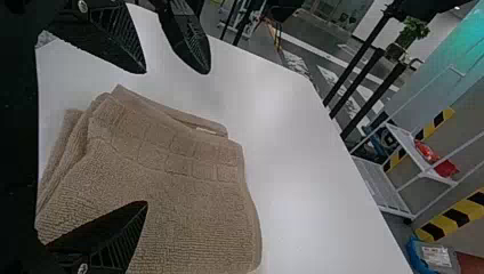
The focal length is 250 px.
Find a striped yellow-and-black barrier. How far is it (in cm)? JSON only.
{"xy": [466, 211], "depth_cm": 162.3}
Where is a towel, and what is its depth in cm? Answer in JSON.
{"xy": [138, 151], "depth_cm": 26.2}
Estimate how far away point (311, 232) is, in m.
0.328
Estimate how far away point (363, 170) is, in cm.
206.9
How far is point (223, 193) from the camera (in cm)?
26.5
